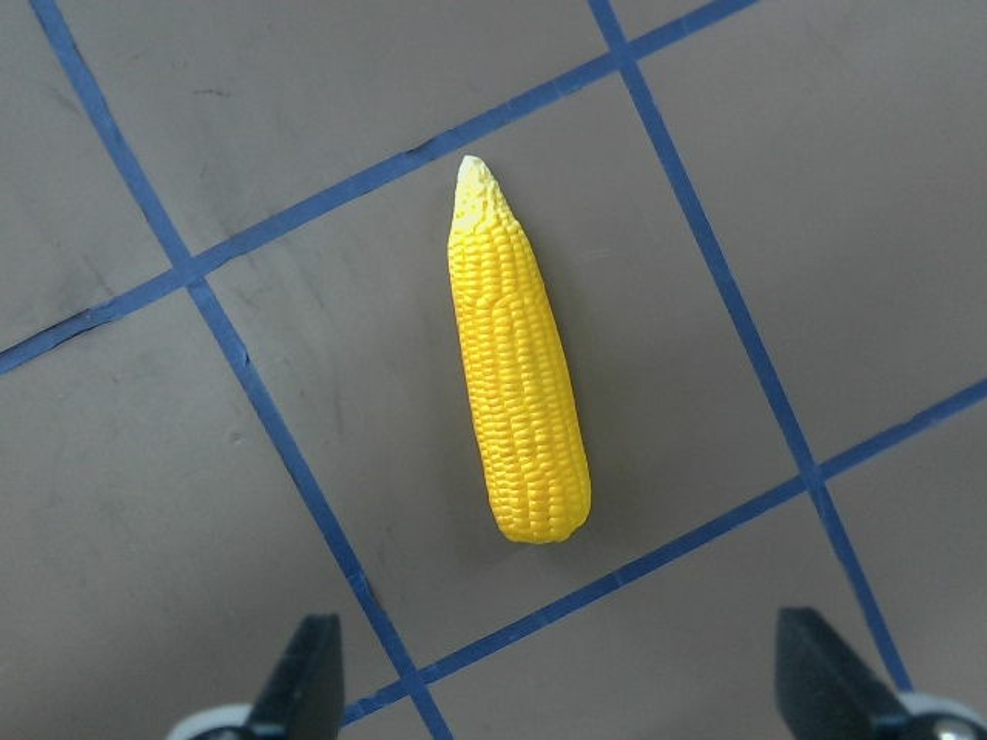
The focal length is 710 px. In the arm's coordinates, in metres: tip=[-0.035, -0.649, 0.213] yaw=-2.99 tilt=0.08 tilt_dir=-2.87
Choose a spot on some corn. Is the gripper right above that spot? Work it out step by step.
Corn: at (526, 424)
Where the gripper would land: (494, 463)
Gap right in the picture ≈ 0.014 m
Gap up in the picture ≈ 0.019 m
Picture right, in the arm's axes = (cos(yaw), sin(yaw)) = (cos(-2.99), sin(-2.99)) = (-0.989, -0.151)
Picture up, in the arm's axes = (-sin(yaw), cos(yaw)) = (0.151, -0.989)
Move = gap right * picture right + gap up * picture up = 0.014 * (-0.989, -0.151) + 0.019 * (0.151, -0.989) = (-0.011, -0.021) m
New position = tip + move = (-0.035, -0.649) + (-0.011, -0.021) = (-0.046, -0.670) m
Length of the move = sqrt((-0.011)^2 + (-0.021)^2) = 0.024 m
Lined up (within 0.02 m)? 0.024 >= 0.02, so no
